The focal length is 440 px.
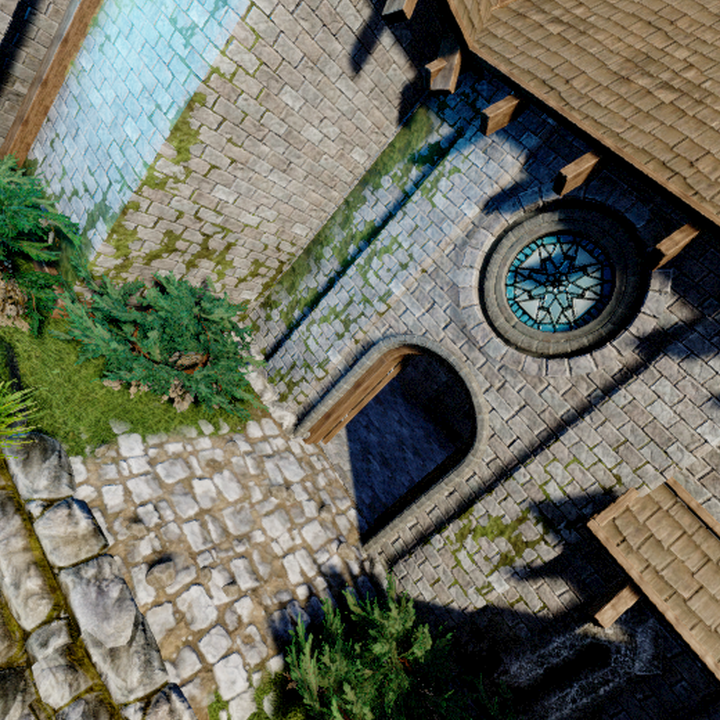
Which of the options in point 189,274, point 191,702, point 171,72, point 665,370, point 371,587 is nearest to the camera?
point 191,702

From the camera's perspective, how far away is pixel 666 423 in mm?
4695

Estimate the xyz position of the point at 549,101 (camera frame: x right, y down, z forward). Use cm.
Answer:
(227, -310, 513)

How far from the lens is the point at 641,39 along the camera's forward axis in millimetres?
5540

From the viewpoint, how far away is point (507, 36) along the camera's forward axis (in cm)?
577

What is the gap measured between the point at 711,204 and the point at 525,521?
4.05 metres

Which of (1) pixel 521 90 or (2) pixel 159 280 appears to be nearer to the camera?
(1) pixel 521 90

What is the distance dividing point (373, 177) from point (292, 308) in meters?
2.58

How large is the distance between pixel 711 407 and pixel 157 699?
5981mm

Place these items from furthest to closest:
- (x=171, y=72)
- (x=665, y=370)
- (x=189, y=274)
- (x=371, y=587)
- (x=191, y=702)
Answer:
(x=189, y=274)
(x=371, y=587)
(x=171, y=72)
(x=665, y=370)
(x=191, y=702)

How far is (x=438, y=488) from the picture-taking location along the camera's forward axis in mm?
6008

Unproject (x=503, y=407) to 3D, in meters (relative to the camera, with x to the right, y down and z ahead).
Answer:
(1.87, 0.62, 5.73)

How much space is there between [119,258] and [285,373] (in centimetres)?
297

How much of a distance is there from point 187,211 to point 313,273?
2.32 m

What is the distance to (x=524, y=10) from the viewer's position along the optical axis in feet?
19.6

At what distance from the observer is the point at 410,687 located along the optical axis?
479 centimetres

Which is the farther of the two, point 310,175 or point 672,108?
point 310,175

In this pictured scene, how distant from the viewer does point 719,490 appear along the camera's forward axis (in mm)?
4601

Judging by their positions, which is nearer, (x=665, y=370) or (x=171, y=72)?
(x=665, y=370)

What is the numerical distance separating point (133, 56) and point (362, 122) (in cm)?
299

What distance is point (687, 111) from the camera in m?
4.94

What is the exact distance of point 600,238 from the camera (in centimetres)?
532

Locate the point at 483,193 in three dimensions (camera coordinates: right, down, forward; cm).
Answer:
(168, -227, 588)
